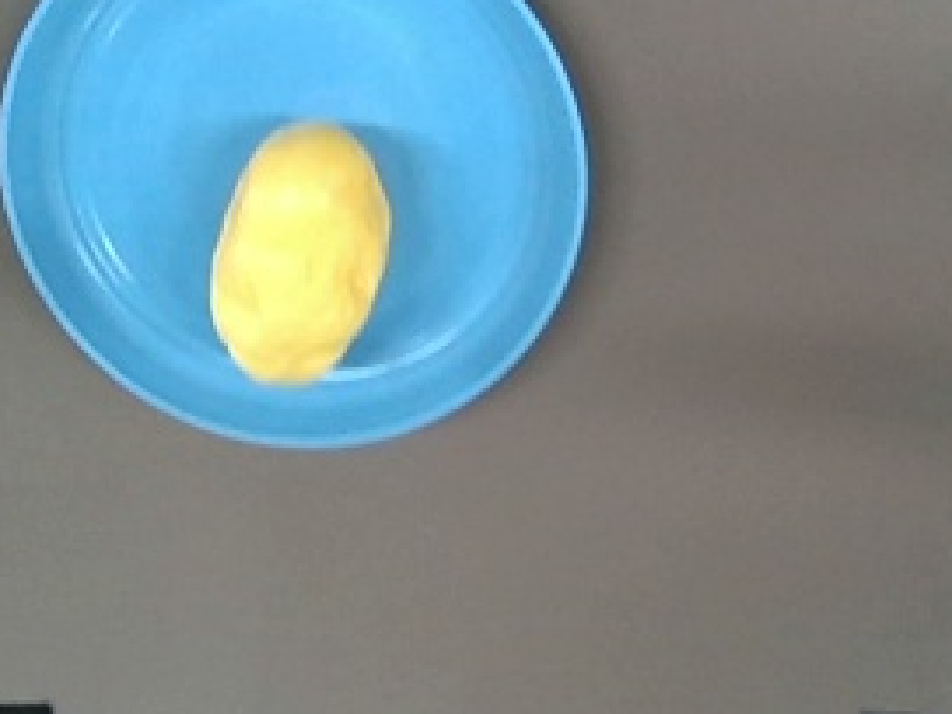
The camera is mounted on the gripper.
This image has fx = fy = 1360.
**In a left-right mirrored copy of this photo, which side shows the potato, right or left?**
Right

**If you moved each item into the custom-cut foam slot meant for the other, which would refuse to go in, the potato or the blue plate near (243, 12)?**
The blue plate

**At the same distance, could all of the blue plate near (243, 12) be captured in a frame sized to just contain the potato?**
No

